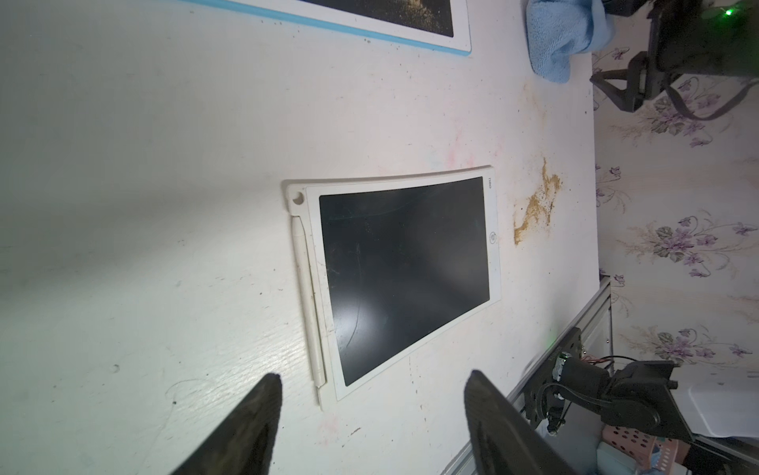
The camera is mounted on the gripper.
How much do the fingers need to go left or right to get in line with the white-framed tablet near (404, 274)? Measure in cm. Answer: Right by 2.7 cm
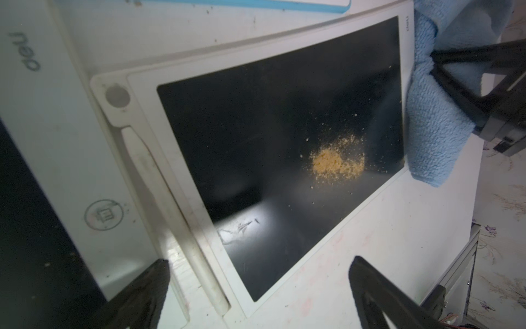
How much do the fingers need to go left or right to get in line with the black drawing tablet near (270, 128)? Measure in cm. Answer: Right by 0.7 cm
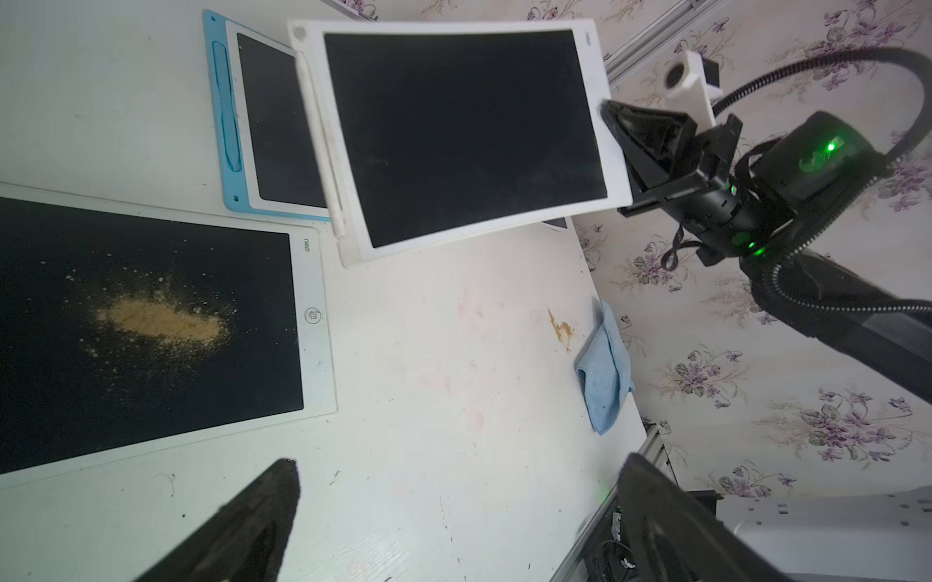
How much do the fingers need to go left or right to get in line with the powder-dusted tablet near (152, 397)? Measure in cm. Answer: Left by 18.7 cm
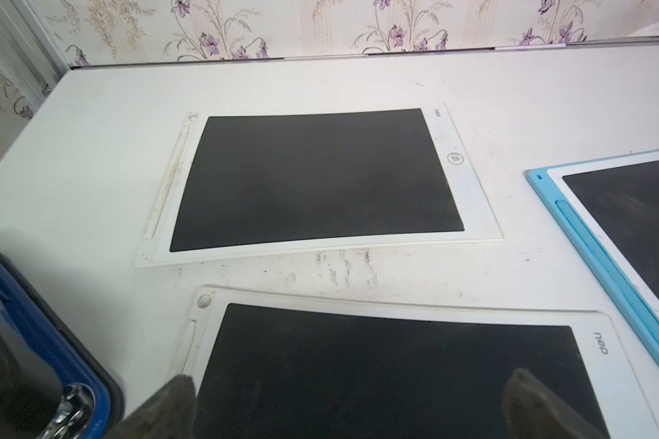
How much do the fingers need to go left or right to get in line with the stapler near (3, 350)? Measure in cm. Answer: Left by 14.0 cm
